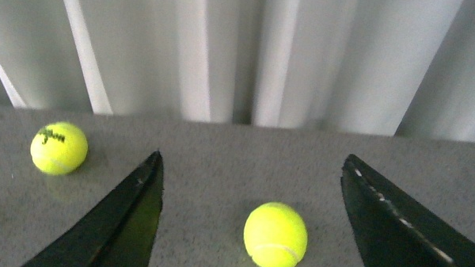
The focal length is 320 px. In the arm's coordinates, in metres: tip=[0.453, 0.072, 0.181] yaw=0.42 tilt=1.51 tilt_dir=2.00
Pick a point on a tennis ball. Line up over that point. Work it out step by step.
Tennis ball: at (275, 235)
Where the gripper would land: below the picture
Gap right in the picture ≈ 0.041 m
Gap up in the picture ≈ 0.110 m
Picture right, in the arm's axes = (cos(yaw), sin(yaw)) = (cos(0.42), sin(0.42)) = (0.913, 0.408)
Picture up, in the arm's axes = (-sin(yaw), cos(yaw)) = (-0.408, 0.913)
Move = gap right × picture right + gap up × picture up = 0.041 × (0.913, 0.408) + 0.110 × (-0.408, 0.913) = (-0.007, 0.117) m
New position = tip + move = (0.453, 0.072) + (-0.007, 0.117) = (0.446, 0.189) m
Length of the move = √((-0.007)² + 0.117²) = 0.117 m
Lined up before moving (within 0.02 m)? 0.117 ≥ 0.02, so no
